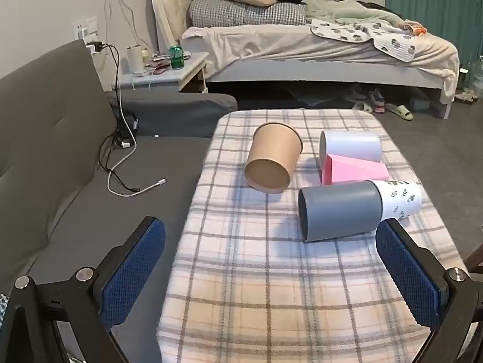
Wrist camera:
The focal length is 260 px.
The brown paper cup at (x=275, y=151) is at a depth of 15 inches.
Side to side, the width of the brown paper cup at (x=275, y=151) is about 3 inches.
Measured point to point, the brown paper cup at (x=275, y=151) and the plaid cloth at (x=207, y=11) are 63 inches apart.
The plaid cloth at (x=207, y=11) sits 63 inches from the camera.
